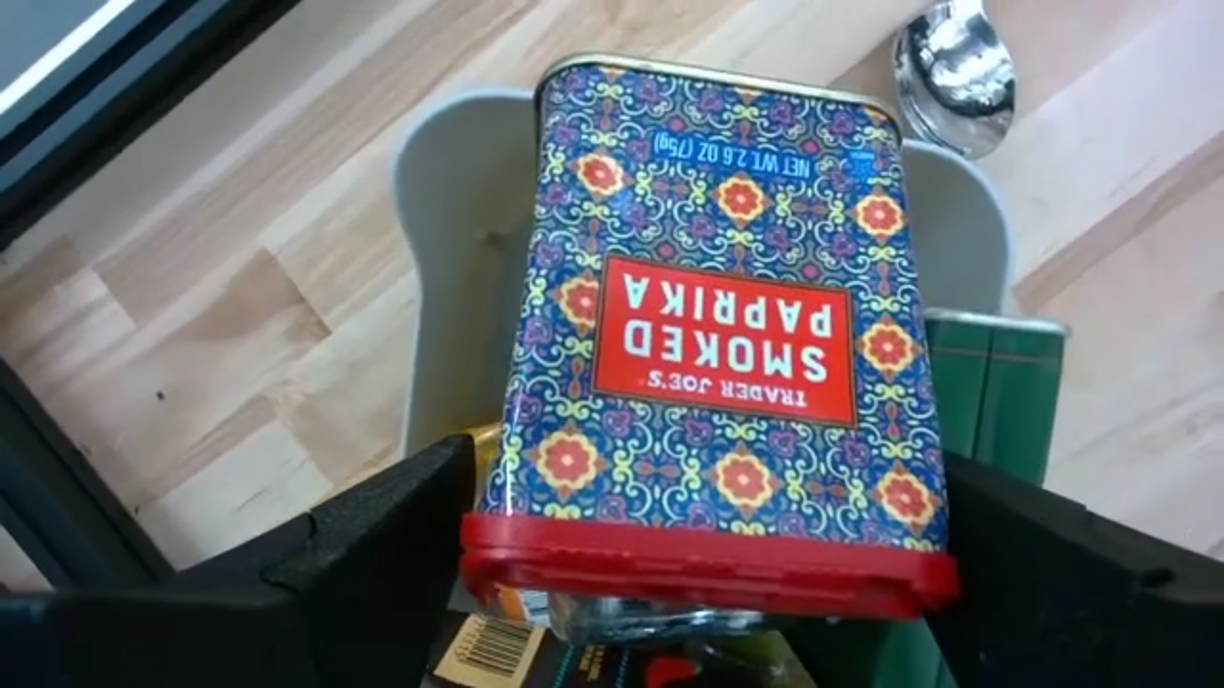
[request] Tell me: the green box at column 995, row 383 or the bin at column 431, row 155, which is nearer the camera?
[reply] Comparing the green box at column 995, row 383 with the bin at column 431, row 155, the nearer to the camera is the green box.
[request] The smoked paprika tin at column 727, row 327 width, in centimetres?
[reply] The smoked paprika tin at column 727, row 327 is approximately 5.8 cm in width.
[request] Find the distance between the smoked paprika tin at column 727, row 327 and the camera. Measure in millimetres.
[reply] The smoked paprika tin at column 727, row 327 appears at a camera distance of 86 mm.
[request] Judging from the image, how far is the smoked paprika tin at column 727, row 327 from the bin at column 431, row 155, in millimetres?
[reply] The vector from the smoked paprika tin at column 727, row 327 to the bin at column 431, row 155 has a length of 91 mm.
